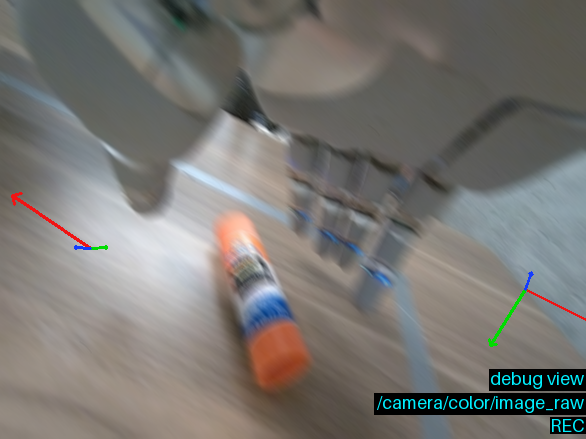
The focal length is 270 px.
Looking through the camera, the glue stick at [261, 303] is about 137 mm away.
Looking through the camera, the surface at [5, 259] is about 129 mm away.
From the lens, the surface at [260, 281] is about 148 mm away.
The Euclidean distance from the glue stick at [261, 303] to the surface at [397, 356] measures 107 mm.
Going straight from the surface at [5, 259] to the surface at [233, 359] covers 117 mm.
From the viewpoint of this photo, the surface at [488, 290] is 331 mm away.
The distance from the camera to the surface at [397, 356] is 182 mm.
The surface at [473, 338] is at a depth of 236 mm.
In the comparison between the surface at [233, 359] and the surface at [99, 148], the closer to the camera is the surface at [233, 359].
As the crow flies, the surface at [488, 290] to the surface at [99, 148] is 442 mm.
